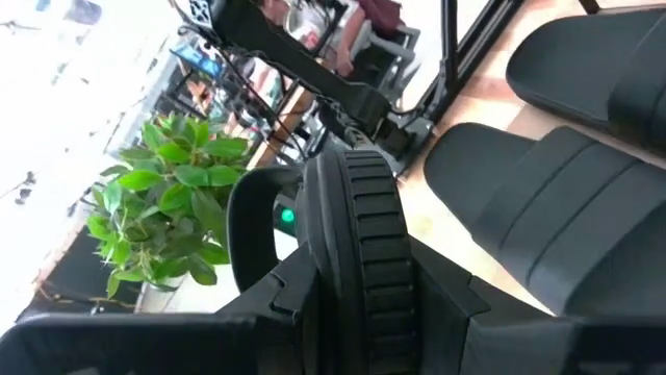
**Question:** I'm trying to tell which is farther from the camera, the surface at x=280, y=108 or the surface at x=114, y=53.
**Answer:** Depth comparison of the surface at x=280, y=108 and the surface at x=114, y=53: the farther is the surface at x=114, y=53.

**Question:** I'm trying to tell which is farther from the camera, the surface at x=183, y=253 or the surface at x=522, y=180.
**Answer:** Depth comparison of the surface at x=183, y=253 and the surface at x=522, y=180: the farther is the surface at x=183, y=253.

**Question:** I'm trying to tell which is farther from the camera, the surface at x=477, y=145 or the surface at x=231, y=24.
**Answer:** Depth comparison of the surface at x=477, y=145 and the surface at x=231, y=24: the farther is the surface at x=231, y=24.

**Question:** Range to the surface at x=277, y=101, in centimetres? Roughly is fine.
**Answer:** From where the picture was taken, the surface at x=277, y=101 is about 172 cm away.

